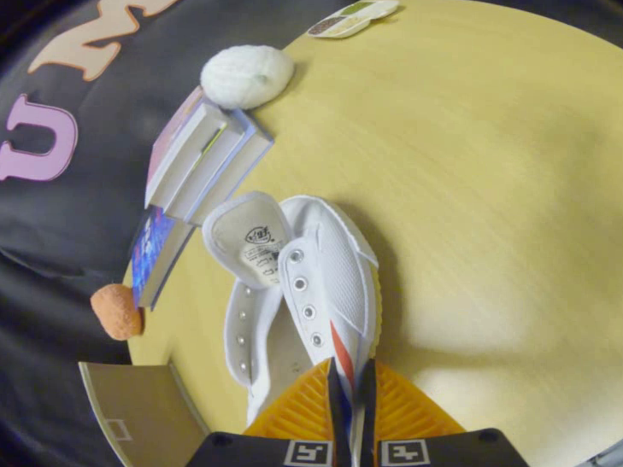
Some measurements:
### Checking: how far is pixel column 423, row 153 from my camera right now? Report lengths in cm.
About 21.3 centimetres.

### How far does pixel column 132, row 199 lie from the point of view of this shot? Report lengths in cm.
About 81.3 centimetres.

### Distance of pixel column 193, row 159 from the lens? Report lengths in cm.
About 35.0 centimetres.

### Which sits in front relative to the camera, the blue-covered book seen at column 154, row 254 or the round light-yellow wooden table seen at column 528, row 199?
The round light-yellow wooden table.

